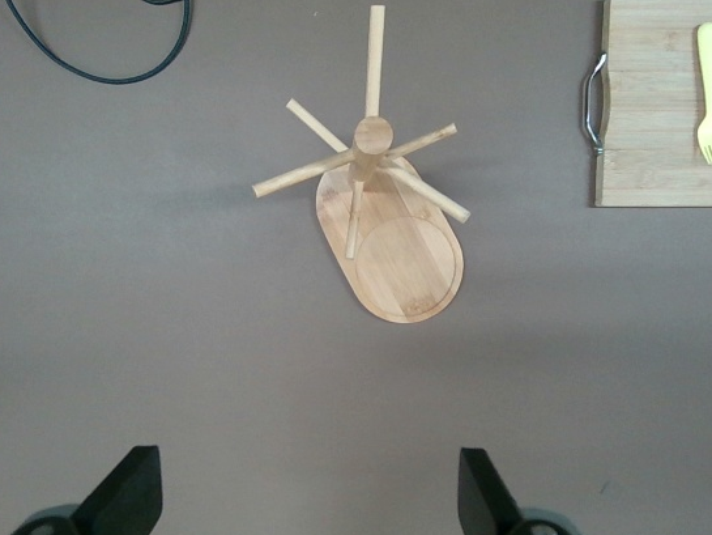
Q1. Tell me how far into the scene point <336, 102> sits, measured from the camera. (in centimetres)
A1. 60.5 centimetres, roughly.

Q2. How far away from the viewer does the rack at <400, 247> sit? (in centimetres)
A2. Around 60.9 centimetres.

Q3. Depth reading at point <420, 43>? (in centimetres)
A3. Approximately 60.5 centimetres.

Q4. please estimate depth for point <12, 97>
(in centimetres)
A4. I'd say 58.8 centimetres.

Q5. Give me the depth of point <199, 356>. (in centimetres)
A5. I'd say 61.7 centimetres.

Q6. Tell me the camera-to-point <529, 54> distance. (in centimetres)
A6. The camera is 61.0 centimetres from point <529, 54>.

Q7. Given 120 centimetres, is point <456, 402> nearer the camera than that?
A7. Yes.

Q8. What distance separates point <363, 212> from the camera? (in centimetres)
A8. 60.4 centimetres or so.

